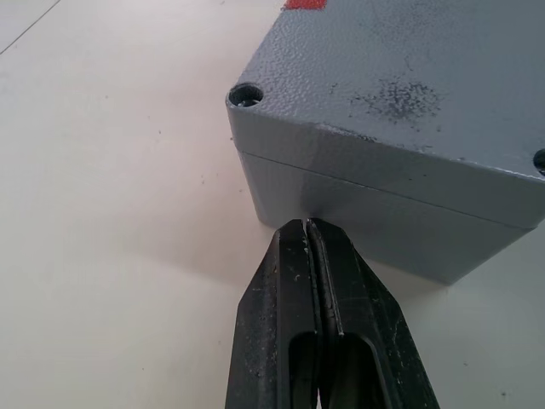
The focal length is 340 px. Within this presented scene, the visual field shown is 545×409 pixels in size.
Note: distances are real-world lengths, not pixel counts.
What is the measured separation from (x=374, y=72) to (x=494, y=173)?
3.1 centimetres

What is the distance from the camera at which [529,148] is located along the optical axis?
2.41 inches

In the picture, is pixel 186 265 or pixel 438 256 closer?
pixel 438 256

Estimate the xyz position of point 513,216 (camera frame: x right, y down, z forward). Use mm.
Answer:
(49, 3, 68)

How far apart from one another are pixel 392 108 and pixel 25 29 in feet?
0.843

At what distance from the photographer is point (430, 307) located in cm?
10.5

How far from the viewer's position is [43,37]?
0.211m

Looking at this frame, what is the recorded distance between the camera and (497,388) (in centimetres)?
9.3

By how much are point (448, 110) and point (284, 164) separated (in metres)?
0.036

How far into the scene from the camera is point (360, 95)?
6.8cm

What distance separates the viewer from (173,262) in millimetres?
120

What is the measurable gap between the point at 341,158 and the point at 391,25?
3.7 cm

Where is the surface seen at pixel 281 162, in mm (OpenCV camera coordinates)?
(2, -9, 78)

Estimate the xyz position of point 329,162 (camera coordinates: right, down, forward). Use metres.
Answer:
(0.012, -0.009, 0.073)

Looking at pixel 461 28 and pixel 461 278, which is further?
pixel 461 278

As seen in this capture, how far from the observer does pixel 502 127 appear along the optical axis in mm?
64

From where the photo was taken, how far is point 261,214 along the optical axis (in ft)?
0.354

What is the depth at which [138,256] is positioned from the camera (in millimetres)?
123

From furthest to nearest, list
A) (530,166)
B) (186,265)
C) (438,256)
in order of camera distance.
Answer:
(186,265) → (438,256) → (530,166)

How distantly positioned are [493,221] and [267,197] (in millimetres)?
54

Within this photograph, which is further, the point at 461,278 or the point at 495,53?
the point at 461,278

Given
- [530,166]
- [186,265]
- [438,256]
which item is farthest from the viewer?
[186,265]

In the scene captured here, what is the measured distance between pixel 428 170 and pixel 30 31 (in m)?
0.261
